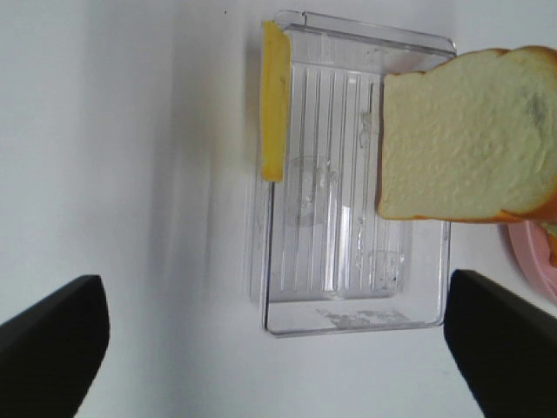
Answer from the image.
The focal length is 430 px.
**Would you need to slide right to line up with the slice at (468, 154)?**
Yes.

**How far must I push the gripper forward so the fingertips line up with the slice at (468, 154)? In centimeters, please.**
14.9 cm.

